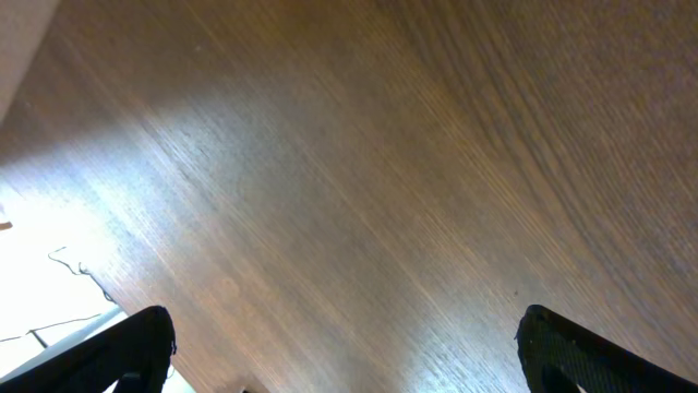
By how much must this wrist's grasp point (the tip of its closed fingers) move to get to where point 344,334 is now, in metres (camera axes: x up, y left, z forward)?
(-0.080, 0.005, 0.198)

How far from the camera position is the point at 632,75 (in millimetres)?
190

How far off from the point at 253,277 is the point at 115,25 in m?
0.23

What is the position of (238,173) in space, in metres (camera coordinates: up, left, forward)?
(0.019, 0.087, 0.276)

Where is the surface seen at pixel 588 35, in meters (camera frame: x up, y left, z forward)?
(0.088, -0.129, 0.190)

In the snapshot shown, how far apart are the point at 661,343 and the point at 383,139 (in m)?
0.22

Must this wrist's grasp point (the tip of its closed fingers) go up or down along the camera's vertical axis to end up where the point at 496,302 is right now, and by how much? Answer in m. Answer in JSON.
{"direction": "down", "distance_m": 0.041}

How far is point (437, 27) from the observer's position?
20.9cm

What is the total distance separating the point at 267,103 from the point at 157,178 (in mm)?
126

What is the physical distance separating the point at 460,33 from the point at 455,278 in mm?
161

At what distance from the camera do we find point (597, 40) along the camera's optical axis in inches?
7.47

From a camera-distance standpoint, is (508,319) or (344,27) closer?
(344,27)

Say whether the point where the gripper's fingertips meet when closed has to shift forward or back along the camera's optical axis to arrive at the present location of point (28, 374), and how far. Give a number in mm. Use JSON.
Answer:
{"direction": "back", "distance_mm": 35}

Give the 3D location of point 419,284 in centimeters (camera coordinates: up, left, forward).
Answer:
(-6.4, -5.1, 26.1)

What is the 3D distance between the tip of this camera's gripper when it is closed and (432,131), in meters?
0.16

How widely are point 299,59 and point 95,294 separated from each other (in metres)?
0.33

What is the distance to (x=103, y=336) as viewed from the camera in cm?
7.4

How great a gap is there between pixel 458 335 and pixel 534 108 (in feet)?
0.55

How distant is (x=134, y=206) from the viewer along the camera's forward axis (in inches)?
12.47

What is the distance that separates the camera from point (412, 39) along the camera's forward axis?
0.21 metres

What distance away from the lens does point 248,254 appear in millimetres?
297

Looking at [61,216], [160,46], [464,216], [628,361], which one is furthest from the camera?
[61,216]

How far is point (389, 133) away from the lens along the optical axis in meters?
0.23

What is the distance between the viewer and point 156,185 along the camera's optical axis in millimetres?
302

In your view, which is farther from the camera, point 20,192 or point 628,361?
point 20,192

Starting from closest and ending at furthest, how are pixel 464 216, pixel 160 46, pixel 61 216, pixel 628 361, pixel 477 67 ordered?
pixel 628 361
pixel 477 67
pixel 464 216
pixel 160 46
pixel 61 216

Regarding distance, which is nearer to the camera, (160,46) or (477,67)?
(477,67)
